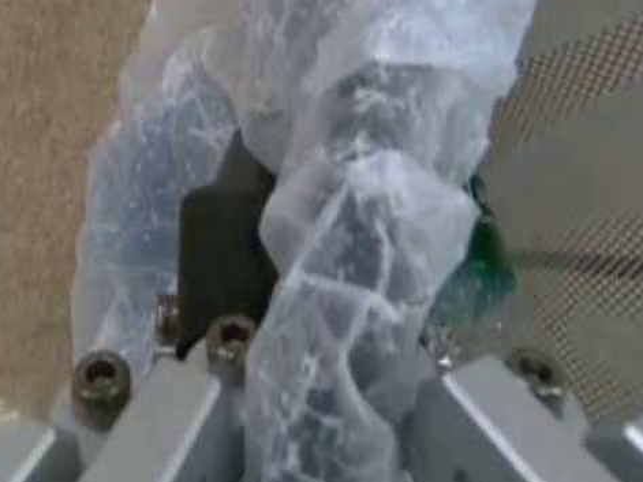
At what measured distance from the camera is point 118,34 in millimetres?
381

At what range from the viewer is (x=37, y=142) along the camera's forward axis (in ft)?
1.18

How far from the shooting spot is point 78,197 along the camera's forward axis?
0.37m

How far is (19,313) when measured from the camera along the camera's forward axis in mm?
351

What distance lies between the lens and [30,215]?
356 millimetres

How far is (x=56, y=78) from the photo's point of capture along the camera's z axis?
366 millimetres

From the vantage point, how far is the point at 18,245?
0.35m
